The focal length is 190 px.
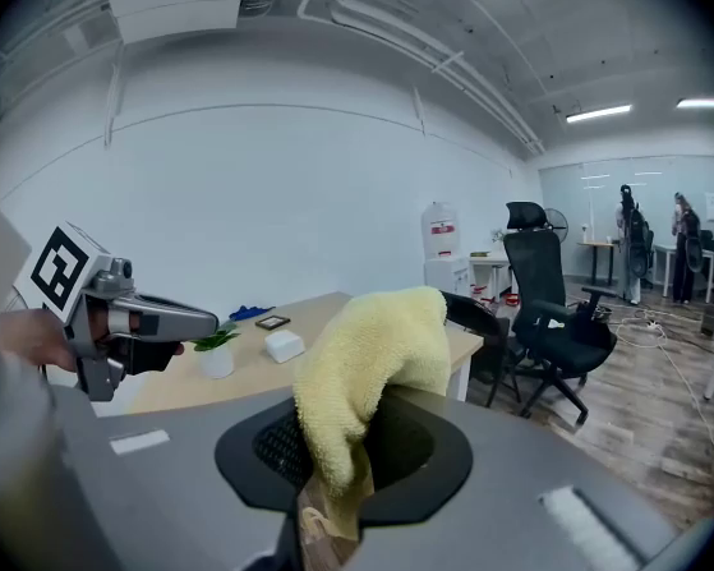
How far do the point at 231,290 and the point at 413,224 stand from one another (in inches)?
58.76

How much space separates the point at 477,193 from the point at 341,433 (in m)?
2.863

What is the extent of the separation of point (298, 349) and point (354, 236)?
100.1 centimetres

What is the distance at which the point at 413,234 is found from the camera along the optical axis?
1.638m

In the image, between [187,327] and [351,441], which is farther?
[187,327]

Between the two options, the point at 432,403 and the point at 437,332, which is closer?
the point at 432,403

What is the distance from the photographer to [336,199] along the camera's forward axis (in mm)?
1275

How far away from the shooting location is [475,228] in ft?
6.976

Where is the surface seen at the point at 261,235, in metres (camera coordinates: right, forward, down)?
(-0.573, 1.065, -0.302)

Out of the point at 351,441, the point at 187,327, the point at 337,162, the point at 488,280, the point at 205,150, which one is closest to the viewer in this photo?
the point at 351,441

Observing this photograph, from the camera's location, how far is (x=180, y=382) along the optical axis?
40.4 cm

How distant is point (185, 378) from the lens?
16.67 inches

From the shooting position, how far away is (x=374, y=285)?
148.9 centimetres

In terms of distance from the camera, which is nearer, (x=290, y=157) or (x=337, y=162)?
(x=290, y=157)

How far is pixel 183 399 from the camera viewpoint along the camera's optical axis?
13.32 inches

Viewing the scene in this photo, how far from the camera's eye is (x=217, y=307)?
97.4 centimetres

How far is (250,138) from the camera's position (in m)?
0.945

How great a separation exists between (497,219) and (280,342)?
3214mm

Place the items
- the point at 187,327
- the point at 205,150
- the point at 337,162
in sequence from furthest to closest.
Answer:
the point at 337,162 → the point at 205,150 → the point at 187,327

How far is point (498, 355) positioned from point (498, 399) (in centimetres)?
55.0

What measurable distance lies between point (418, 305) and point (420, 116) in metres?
2.430

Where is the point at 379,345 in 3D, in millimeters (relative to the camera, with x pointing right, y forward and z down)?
(10, 82, 26)

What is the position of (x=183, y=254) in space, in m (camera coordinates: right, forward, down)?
(-0.972, 0.848, -0.176)
